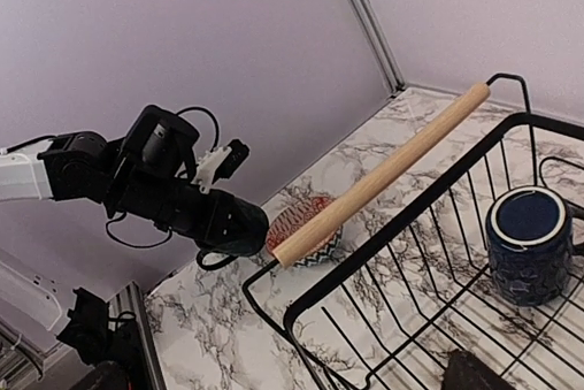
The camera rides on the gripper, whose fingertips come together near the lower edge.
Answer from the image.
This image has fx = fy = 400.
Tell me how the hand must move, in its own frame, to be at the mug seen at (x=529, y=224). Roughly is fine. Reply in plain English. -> The hand-frame displacement from the fingertips to the mug seen at (x=529, y=224) is 217 millimetres right, 72 millimetres down and 187 millimetres forward.
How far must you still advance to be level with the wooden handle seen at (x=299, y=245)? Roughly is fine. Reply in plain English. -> Looking down the gripper's axis, the fingertips are behind the wooden handle by 185 millimetres.
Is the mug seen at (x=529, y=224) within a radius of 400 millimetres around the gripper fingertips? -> yes
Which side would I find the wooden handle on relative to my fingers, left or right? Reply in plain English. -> In the photo, the wooden handle is found to the right of the gripper.
